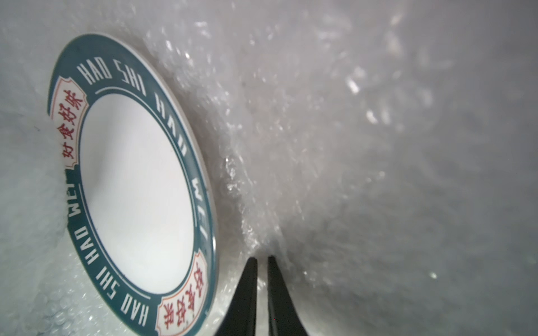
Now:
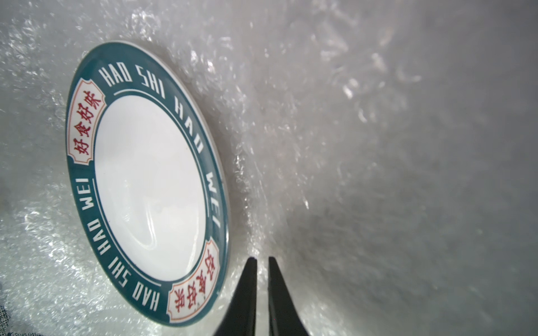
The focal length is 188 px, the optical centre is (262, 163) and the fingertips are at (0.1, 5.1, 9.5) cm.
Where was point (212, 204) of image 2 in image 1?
[199, 213]
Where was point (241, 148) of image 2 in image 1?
[230, 150]
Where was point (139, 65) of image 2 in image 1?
[118, 60]
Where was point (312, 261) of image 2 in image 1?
[311, 275]
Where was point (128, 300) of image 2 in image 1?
[116, 313]
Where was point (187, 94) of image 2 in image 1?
[167, 91]
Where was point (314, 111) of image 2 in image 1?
[310, 108]
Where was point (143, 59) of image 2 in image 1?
[121, 52]
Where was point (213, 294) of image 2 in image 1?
[201, 313]
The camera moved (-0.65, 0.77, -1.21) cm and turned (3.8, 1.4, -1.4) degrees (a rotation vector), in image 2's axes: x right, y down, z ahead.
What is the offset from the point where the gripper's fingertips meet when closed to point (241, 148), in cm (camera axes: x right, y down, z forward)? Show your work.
Same point in image 1: (230, 150)
Lens distortion: small
With the camera's turn undone = (230, 150) rotated by (-3.8, -1.4, 1.4) degrees = (226, 162)
Parallax in x = 226 - 241 = -15 px
Pixels from centre = 226 - 262 = -36 px
Depth = (focal length × move right - pixels from centre × move ahead) / parallax = (188 × (-0.65) - (-36) × (-1.21)) / (-15) = (-122.2 - 43.56) / (-15) = -165.76 / (-15) = 11.1 cm
Right of the camera = (x - centre x) × depth / focal length = (241 - 262) × 11.1 / 188 = -1.2 cm
Down from the camera = (y - centre y) × depth / focal length = (148 - 163) × 11.1 / 188 = -0.9 cm
From the fingertips = (right, down, depth) - fingertips = (-1.2, -0.9, 11.1) - (0.1, 5.1, 9.5) = (-1.3, -6.0, 1.6) cm
If I closed now, would that point be between the fingertips? no
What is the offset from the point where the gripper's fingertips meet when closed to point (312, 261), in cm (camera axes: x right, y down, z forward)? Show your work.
Same point in image 1: (311, 275)
Lens distortion: small
With the camera's turn undone = (311, 275) rotated by (-3.8, -1.4, 1.4) degrees = (305, 293)
Parallax in y = 293 - 261 = 32 px
Pixels from centre = 293 - 163 = 130 px
Depth = (focal length × move down - pixels from centre × move ahead) / parallax = (188 × 0.77 - 130 × (-1.21)) / 32 = (144.76 - (-157.3)) / 32 = 302.06 / 32 = 9.4 cm
Right of the camera ≈ 2.5 cm
Down from the camera ≈ 4.6 cm
From the fingertips = (right, down, depth) - fingertips = (2.5, 4.6, 9.4) - (0.1, 5.1, 9.5) = (2.4, -0.5, -0.1) cm
If I closed now, would that point be between the fingertips? maybe
